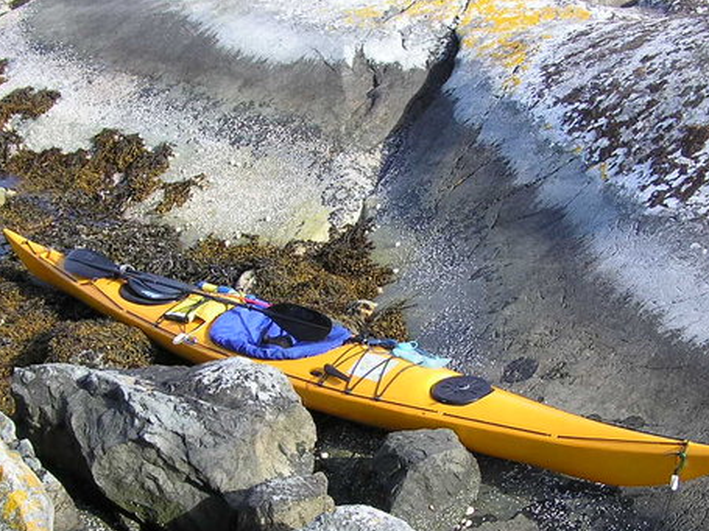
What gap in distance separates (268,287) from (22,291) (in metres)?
2.47

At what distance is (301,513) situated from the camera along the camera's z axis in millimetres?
4998

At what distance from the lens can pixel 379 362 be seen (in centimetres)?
688

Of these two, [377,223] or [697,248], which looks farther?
[377,223]

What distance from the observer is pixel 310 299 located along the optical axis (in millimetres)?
8440

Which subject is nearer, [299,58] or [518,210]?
[518,210]

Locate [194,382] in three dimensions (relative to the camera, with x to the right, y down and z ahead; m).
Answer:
(-1.07, 0.78, 6.17)

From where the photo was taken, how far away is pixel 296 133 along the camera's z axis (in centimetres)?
1055

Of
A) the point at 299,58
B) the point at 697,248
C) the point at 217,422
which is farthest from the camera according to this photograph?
the point at 299,58

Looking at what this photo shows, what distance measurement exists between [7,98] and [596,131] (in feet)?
27.6

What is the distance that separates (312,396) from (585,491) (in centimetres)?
210

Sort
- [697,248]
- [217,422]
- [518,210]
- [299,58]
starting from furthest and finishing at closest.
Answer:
[299,58] → [518,210] → [697,248] → [217,422]

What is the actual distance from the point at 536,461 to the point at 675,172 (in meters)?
2.78

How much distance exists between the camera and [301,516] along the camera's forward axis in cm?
499

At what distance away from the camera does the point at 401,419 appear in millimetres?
6566

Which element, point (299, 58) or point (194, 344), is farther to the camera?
point (299, 58)

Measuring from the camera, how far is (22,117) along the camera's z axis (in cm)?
1259

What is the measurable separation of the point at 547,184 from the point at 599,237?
971 mm

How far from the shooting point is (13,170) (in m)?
11.9

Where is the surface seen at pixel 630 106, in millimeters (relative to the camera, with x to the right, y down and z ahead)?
(2369, -1355, 8250)

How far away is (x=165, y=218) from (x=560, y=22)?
4.72 metres

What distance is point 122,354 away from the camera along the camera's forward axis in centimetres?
754

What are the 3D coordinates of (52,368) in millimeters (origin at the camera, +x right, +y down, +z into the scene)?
(-2073, 705, 6308)
